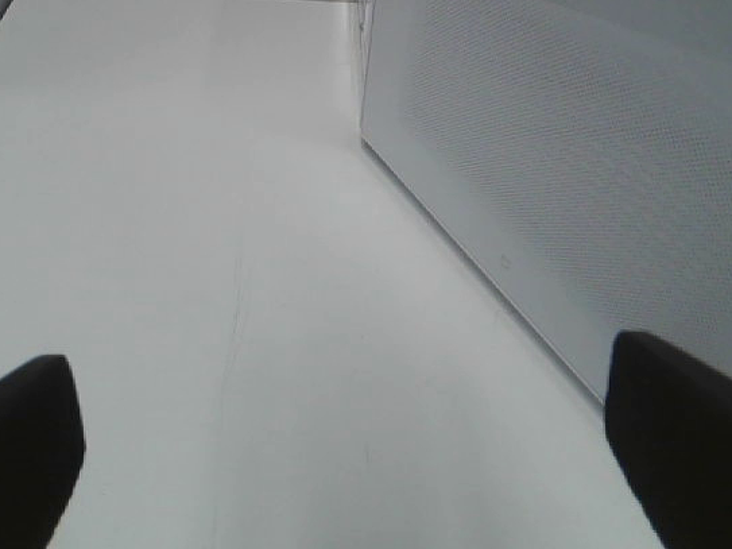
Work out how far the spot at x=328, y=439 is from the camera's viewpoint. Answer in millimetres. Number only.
382

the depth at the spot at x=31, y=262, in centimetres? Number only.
44.7

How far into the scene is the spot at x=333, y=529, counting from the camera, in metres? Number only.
0.351

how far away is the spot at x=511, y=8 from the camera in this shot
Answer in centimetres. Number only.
34.6

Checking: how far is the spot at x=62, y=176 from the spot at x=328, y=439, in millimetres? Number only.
294

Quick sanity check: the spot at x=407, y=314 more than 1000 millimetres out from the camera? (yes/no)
no

